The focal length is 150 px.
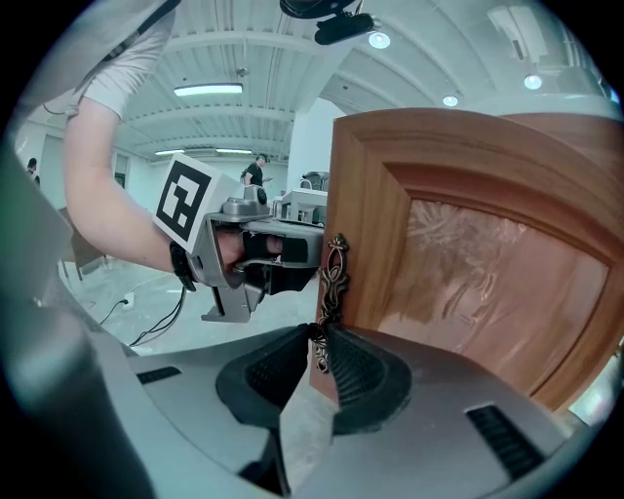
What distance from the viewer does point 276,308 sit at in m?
0.929

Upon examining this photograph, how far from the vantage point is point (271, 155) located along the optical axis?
5125 millimetres

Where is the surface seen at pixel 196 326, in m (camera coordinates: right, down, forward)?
(-0.673, 0.435, 0.640)

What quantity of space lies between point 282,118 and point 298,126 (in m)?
0.645

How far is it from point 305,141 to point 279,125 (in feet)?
4.862

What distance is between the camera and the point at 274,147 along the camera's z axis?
4.556 m

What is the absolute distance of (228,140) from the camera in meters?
3.804

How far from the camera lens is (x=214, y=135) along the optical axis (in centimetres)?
351.8

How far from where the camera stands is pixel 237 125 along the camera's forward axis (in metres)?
3.178

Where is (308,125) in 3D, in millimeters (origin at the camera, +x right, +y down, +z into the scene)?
(-155, -2874, 2768)

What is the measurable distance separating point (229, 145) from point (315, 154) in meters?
3.505

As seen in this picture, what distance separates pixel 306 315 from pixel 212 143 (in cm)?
622.7

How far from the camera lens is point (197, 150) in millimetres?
4004

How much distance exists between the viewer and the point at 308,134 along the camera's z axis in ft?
9.250

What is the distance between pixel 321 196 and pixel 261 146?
16.344ft

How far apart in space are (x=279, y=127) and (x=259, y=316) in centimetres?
478.9

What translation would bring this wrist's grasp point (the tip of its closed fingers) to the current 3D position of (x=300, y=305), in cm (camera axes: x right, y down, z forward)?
(-9.4, 33.2, 87.5)

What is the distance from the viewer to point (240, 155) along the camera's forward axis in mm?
4884

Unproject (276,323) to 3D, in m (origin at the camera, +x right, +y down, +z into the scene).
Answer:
(-0.226, 0.424, 0.788)
